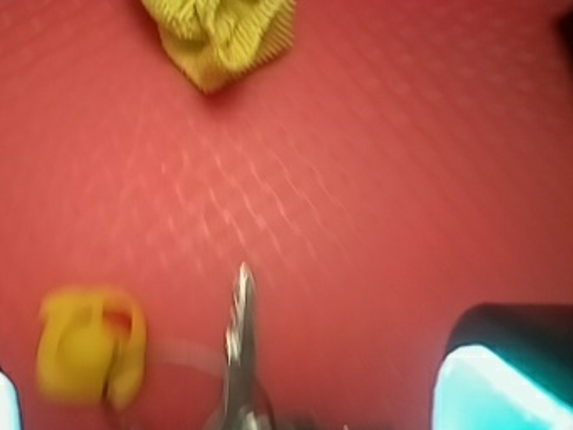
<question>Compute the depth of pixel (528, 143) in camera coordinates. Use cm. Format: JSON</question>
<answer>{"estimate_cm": 20.7}</answer>
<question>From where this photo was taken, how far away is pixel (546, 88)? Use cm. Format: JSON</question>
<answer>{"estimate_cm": 21.1}</answer>
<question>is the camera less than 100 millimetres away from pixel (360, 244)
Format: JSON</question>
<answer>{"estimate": false}</answer>
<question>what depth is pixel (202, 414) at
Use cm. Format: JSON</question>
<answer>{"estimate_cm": 17.2}</answer>
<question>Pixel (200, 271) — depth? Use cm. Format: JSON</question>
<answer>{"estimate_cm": 18.0}</answer>
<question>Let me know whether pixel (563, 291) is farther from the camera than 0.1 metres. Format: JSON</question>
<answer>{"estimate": true}</answer>
